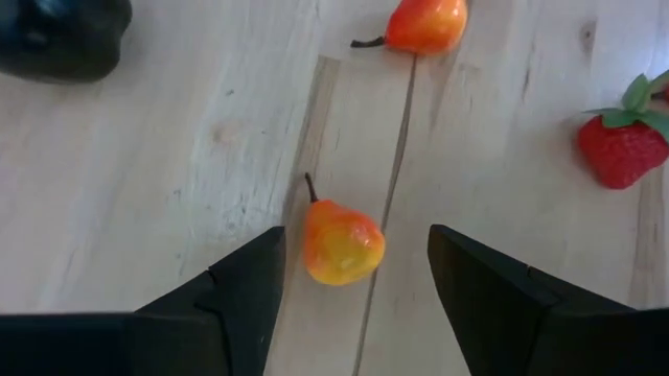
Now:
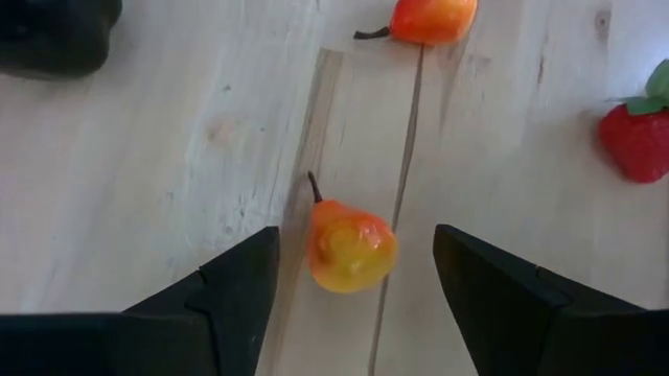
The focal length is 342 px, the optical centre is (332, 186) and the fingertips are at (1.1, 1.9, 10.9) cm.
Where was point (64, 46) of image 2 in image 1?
[79, 55]
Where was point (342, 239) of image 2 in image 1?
[335, 238]
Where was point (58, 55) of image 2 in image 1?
[73, 64]
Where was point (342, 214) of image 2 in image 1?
[335, 214]
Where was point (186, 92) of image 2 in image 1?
[192, 95]
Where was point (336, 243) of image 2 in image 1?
[329, 242]
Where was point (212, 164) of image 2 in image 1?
[216, 164]
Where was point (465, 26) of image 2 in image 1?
[456, 38]
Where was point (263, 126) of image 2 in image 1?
[265, 129]
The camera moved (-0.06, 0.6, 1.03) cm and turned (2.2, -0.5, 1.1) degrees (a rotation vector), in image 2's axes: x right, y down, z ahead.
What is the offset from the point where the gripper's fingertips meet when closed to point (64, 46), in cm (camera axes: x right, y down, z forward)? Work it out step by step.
In image 1: (79, 55)
Lens distortion: small
Corrected for the turn = (79, 55) rotated by (-2.2, 0.5, -1.1) degrees = (85, 75)
Disparity in y = 75 − 46 = 29 px
Pixels from centre = 75 − 186 = -111 px
Depth = (focal length × move down − pixels from centre × move ahead) ÷ disparity = (342 × 0.6 − (-111) × 1.03) ÷ 29 = (205.2 − (-114.33)) ÷ 29 = 319.53 ÷ 29 = 11.0 cm
Right of the camera ≈ -8.8 cm
Down from the camera ≈ -4.6 cm
From the fingertips = (right, down, depth) − fingertips = (-8.8, -4.6, 11.0) − (1.1, 1.9, 10.9) = (-9.9, -6.5, 0.1) cm
If I closed now, would that point be between the fingertips? no
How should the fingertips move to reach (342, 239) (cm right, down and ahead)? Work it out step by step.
In image 1: (335, 238)
Lens distortion: small
Corrected for the turn = (335, 238) rotated by (-2.2, 0.5, -1.1) degrees = (339, 251)
Disparity in y = 251 − 239 = 12 px
Pixels from centre = 251 − 186 = 65 px
Depth = (focal length × move down − pixels from centre × move ahead) ÷ disparity = (342 × 0.6 − 65 × 1.03) ÷ 12 = (205.2 − 66.95) ÷ 12 = 138.25 ÷ 12 = 11.5 cm
Right of the camera = (x − centre x) × depth ÷ focal length = (342 − 332) × 11.5 ÷ 342 = 0.3 cm
Down from the camera = (y − centre y) × depth ÷ focal length = (239 − 186) × 11.5 ÷ 342 = 1.8 cm
From the fingertips = (right, down, depth) − fingertips = (0.3, 1.8, 11.5) − (1.1, 1.9, 10.9) = (-0.8, -0.1, 0.6) cm
If I closed now, would that point be between the fingertips? maybe
